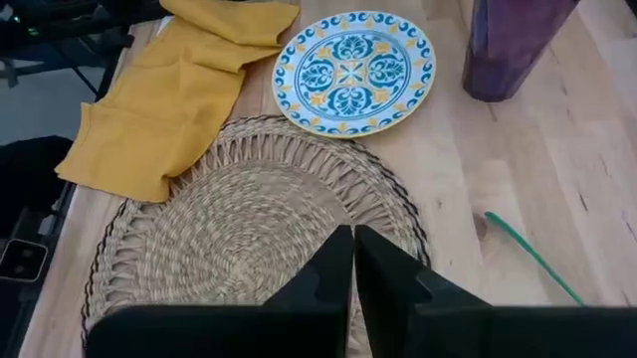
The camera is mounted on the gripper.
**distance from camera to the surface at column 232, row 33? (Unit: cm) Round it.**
48 cm.

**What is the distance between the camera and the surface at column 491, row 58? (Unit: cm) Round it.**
31 cm.

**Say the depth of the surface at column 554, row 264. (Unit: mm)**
287 mm.

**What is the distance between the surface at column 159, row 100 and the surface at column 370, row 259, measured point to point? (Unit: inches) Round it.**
18 in.

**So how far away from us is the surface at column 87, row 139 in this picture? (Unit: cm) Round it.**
46 cm.

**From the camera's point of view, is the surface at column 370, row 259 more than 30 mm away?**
Yes.

